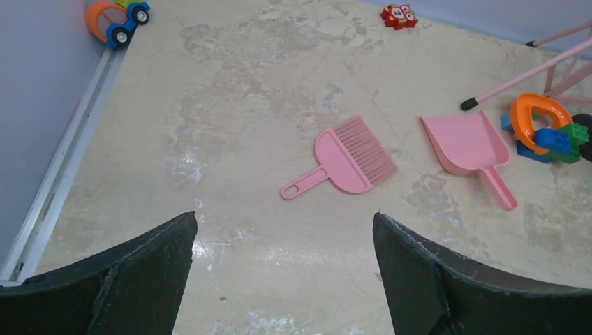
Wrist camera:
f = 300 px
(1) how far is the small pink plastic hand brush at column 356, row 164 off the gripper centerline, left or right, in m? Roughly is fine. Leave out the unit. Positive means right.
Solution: +0.10
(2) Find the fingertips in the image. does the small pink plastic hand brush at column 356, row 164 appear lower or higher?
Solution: higher
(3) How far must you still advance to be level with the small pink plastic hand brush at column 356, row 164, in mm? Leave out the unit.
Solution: 252
